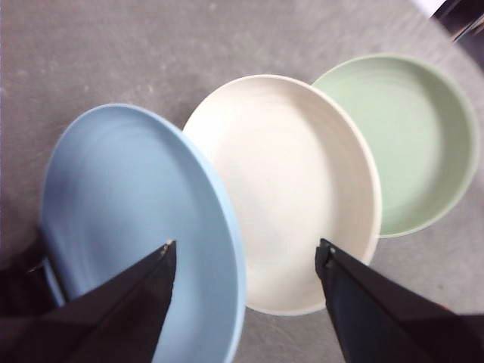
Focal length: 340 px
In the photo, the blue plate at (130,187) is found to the left of the gripper.
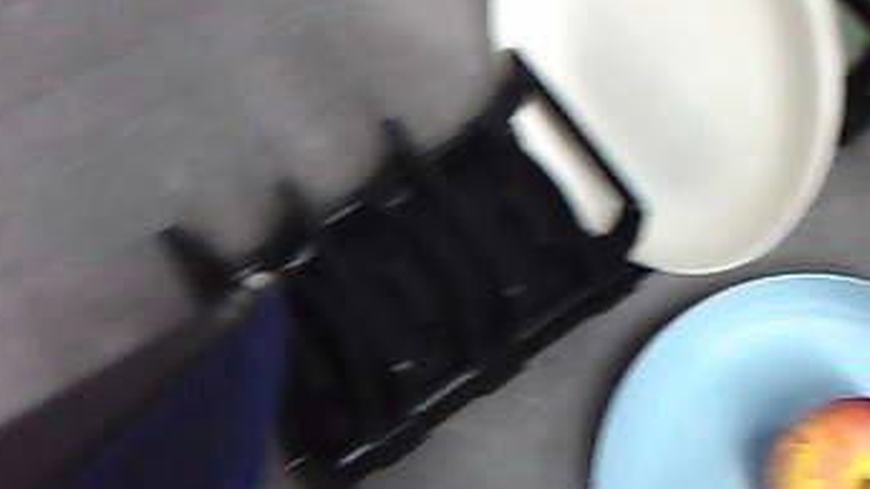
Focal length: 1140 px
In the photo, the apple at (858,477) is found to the right of the gripper.
